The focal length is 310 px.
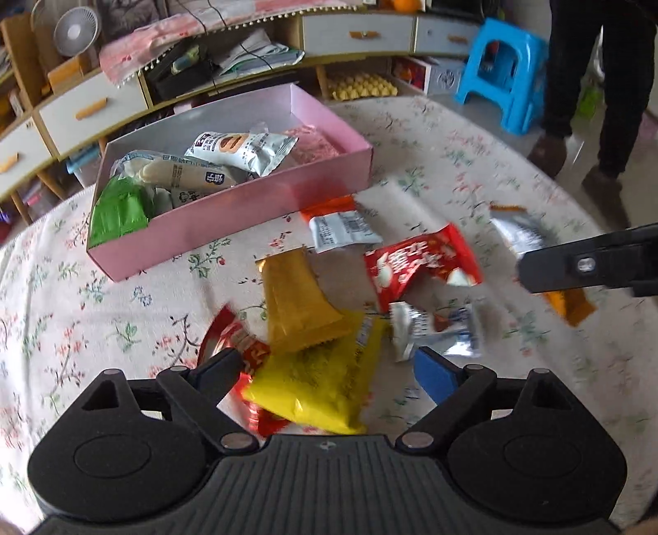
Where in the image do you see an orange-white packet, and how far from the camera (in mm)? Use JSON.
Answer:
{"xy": [341, 226], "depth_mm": 216}

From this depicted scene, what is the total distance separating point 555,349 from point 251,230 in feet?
0.819

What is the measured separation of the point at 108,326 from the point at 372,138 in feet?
1.031

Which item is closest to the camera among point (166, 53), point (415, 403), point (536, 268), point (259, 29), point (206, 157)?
point (536, 268)

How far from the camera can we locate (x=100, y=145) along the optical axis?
0.728 meters

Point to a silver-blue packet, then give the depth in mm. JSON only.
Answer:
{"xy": [435, 329], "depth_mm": 166}

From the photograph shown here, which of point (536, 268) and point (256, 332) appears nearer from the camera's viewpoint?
point (536, 268)

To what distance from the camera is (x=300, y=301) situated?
0.507ft

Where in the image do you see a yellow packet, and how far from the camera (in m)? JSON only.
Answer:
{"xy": [312, 382], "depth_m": 0.133}

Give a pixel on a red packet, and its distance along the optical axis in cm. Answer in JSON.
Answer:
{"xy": [419, 263], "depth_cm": 17.5}

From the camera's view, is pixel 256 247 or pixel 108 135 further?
pixel 108 135

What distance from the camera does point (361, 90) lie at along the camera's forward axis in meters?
1.017

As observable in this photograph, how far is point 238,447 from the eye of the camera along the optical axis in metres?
0.057

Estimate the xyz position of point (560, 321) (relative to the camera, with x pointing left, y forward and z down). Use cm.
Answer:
(-18.0, 18.3, 3.2)

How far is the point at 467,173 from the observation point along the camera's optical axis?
28.0 centimetres

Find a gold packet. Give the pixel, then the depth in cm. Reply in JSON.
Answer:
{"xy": [296, 300], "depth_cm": 15.7}

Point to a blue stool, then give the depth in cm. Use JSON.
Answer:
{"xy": [506, 69], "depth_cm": 100.4}

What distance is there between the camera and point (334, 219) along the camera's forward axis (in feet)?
0.728

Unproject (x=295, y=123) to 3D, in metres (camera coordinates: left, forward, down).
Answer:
(0.036, 0.331, -0.186)

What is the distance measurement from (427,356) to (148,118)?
1.043 metres

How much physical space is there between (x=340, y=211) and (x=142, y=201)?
0.489 ft

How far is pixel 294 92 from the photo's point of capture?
32.0cm

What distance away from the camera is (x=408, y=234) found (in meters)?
0.232
